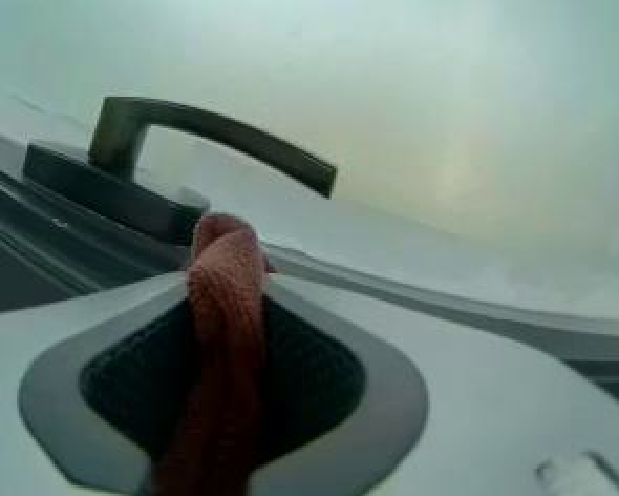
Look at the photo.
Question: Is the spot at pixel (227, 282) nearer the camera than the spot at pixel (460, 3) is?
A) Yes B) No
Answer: A

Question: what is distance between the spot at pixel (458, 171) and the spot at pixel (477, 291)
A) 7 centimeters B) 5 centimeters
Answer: A

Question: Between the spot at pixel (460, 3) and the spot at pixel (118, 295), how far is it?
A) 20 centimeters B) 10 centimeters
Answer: A

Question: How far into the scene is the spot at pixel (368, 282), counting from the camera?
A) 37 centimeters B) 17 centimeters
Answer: B

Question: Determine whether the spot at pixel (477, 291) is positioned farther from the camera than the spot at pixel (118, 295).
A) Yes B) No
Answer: A

